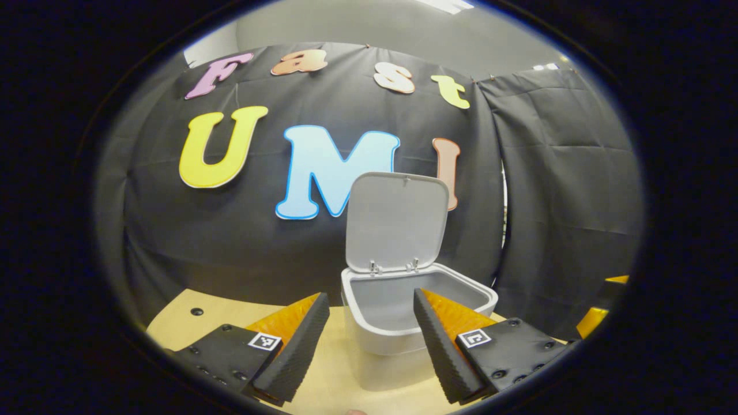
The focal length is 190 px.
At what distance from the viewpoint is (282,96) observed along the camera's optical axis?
0.462 metres

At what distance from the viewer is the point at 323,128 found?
0.511 metres

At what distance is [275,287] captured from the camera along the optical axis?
19.01 inches

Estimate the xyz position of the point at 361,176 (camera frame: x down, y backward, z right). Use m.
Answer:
(-0.067, -0.313, -0.012)

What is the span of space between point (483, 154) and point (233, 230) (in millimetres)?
1077

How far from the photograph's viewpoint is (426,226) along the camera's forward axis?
0.363 meters

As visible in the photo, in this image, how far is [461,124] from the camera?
0.691m

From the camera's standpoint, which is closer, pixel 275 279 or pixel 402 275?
pixel 402 275

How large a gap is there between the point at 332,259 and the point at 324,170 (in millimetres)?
303

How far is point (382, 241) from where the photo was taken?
13.47 inches

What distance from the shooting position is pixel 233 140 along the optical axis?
16.50 inches

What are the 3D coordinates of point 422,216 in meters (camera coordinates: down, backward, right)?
(0.013, -0.359, 0.110)

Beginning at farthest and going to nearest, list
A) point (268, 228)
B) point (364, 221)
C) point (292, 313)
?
1. point (268, 228)
2. point (364, 221)
3. point (292, 313)

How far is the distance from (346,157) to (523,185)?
814 mm

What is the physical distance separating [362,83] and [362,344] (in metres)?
0.826

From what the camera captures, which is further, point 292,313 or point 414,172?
point 414,172

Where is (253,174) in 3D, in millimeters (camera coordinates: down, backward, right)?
(-118, -452, -335)

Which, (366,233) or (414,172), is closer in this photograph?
(366,233)

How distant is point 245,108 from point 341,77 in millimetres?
375

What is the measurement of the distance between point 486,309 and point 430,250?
0.684 ft

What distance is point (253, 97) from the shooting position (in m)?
0.429

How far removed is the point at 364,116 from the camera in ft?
1.805

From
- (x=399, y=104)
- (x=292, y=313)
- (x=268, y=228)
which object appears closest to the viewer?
(x=292, y=313)
